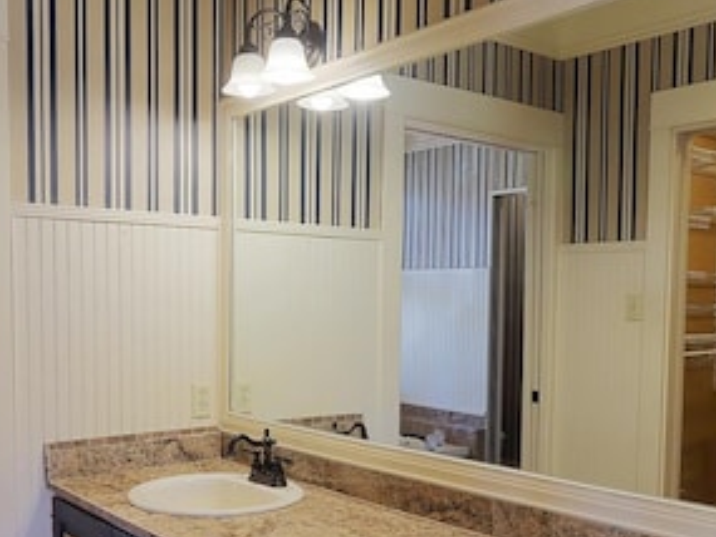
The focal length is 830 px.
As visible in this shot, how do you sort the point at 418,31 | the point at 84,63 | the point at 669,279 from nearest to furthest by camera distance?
1. the point at 669,279
2. the point at 418,31
3. the point at 84,63

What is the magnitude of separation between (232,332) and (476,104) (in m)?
1.15

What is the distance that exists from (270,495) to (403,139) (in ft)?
3.44

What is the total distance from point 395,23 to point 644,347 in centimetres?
104

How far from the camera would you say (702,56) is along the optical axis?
5.52 ft

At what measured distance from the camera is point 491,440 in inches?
78.1

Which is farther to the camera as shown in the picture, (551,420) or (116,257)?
(116,257)

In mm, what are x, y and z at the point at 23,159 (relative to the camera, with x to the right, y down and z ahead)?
(-979, -315, 2410)

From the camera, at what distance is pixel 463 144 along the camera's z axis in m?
2.13

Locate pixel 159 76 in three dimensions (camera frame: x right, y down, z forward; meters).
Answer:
(-0.64, -0.61, 2.71)

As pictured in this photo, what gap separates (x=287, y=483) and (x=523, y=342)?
2.77 ft

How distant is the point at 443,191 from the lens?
219 cm

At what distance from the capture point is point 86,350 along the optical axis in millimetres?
2517

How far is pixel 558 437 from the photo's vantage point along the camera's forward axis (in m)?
1.84

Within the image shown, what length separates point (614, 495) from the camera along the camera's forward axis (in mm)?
1685

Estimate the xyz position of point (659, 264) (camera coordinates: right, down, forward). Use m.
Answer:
(0.61, 0.00, 1.75)

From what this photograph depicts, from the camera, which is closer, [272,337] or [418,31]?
[418,31]

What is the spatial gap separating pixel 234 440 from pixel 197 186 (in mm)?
850

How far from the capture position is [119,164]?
8.53ft

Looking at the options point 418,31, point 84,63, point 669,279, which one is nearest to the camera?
point 669,279

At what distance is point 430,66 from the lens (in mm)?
2169

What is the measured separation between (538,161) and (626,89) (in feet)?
0.80
